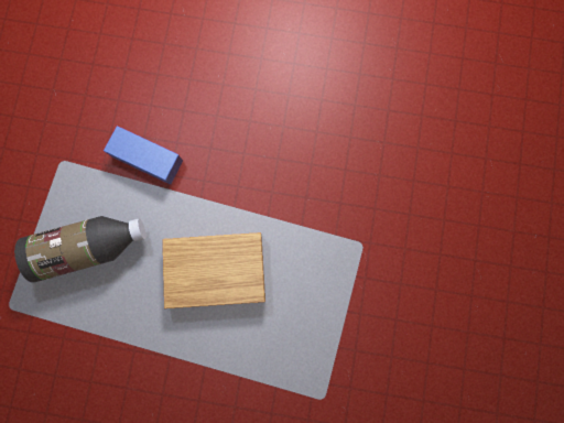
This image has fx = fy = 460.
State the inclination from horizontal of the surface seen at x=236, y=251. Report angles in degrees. 0 deg
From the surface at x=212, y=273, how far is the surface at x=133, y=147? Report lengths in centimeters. 21.3cm
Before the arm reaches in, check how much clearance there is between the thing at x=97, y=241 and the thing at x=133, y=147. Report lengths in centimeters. 6.4cm
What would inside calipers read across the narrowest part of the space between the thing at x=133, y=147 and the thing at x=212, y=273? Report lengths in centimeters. 8.3cm
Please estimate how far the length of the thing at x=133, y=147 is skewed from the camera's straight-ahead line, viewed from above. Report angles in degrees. 64 deg
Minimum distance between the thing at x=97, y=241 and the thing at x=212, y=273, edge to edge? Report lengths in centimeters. 2.4cm
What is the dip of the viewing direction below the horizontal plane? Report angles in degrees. 81 deg
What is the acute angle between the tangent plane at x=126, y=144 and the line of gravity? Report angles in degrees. 90 deg
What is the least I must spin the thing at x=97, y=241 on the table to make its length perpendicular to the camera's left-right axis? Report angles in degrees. 75 deg
